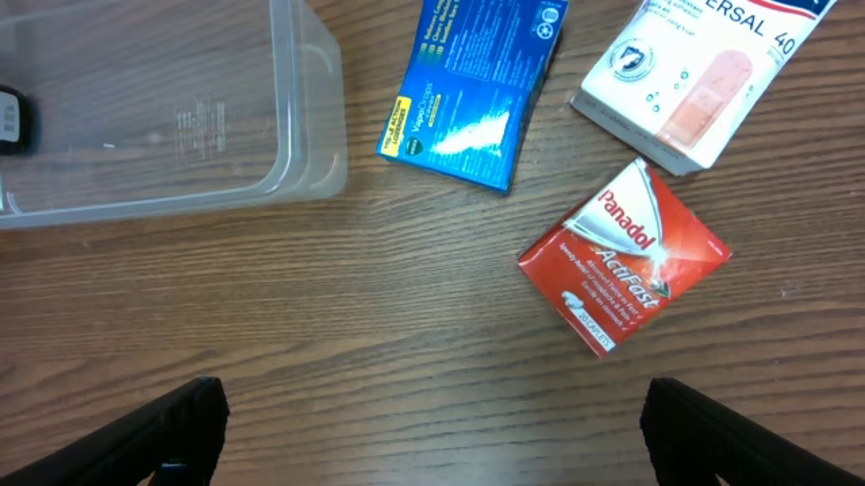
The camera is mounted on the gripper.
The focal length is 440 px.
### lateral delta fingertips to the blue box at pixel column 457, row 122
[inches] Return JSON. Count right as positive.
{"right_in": 0.6}

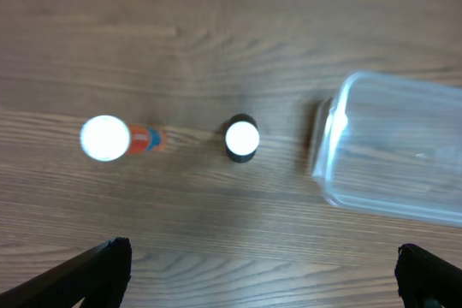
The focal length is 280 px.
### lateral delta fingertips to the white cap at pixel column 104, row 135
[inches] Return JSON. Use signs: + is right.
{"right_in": -4.7}

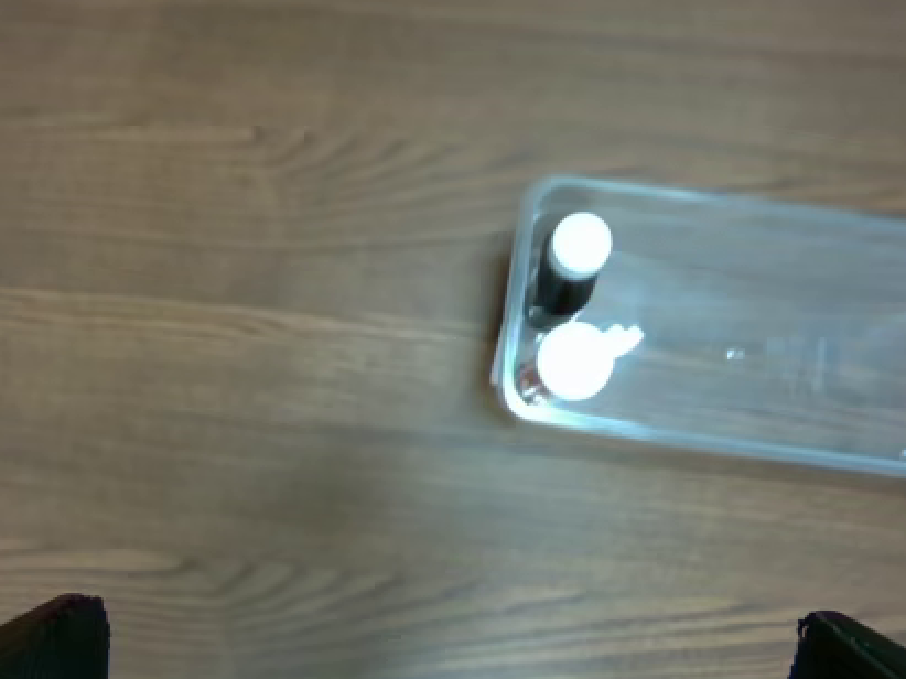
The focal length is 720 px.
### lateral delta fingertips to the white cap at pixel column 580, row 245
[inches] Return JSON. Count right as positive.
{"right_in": 2.6}

